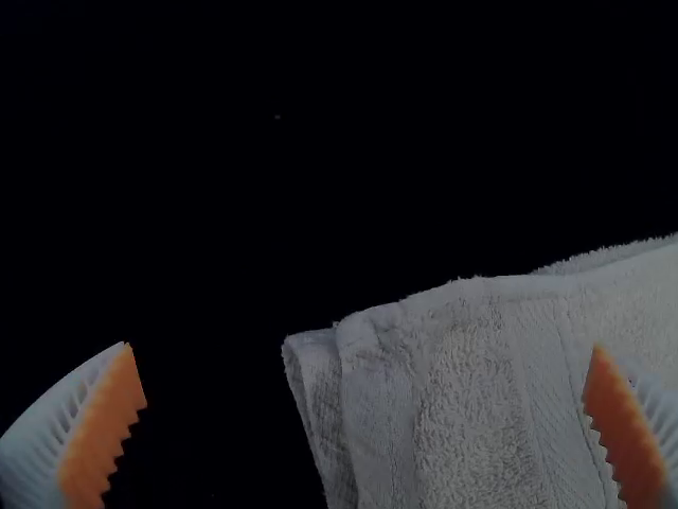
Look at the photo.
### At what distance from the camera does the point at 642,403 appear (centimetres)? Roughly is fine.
9 centimetres

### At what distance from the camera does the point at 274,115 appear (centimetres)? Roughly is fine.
25 centimetres

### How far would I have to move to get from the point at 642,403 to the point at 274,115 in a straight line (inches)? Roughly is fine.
8 inches

